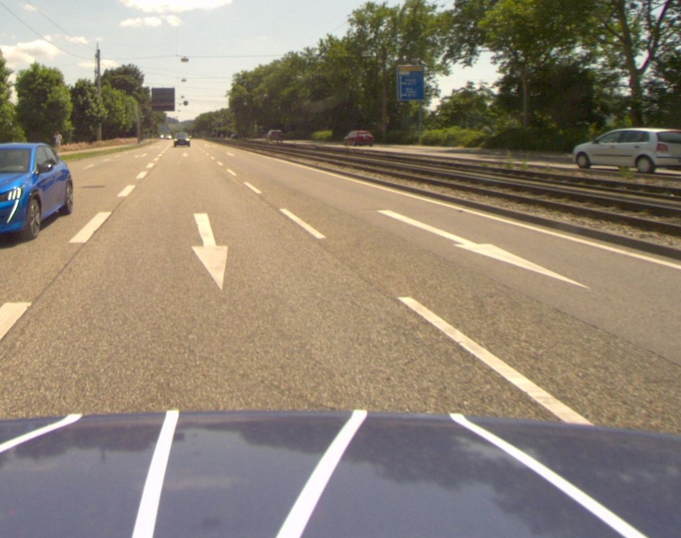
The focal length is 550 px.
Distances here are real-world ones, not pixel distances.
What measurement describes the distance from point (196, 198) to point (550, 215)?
7.50 metres

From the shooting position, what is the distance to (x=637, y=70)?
117 ft

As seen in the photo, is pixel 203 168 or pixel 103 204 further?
pixel 203 168

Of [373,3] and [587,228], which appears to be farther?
[373,3]

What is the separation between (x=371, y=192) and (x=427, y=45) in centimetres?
5414

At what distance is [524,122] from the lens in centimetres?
4853

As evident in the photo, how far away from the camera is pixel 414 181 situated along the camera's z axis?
1773cm

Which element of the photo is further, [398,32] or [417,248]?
[398,32]

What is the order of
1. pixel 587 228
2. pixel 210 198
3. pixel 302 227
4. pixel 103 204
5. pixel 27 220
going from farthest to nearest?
pixel 210 198
pixel 103 204
pixel 587 228
pixel 302 227
pixel 27 220

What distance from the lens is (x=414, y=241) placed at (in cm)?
916

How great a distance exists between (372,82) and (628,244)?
199 feet

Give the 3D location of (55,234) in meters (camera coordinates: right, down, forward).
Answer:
(-4.67, -0.42, 8.50)

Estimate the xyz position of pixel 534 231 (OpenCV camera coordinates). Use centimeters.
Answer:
(283, -69, 999)

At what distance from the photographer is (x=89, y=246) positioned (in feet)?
25.4

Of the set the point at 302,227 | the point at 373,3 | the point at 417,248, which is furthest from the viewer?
the point at 373,3

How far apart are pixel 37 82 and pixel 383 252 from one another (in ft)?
141

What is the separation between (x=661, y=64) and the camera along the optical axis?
115 ft

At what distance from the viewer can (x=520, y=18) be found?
116 ft

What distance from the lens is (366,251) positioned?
8.21 m

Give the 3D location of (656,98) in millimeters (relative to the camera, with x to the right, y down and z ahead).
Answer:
(15834, -9271, 33817)

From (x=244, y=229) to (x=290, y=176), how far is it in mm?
10765

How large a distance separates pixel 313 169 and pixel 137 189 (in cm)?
924

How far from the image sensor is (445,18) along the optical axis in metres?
43.3
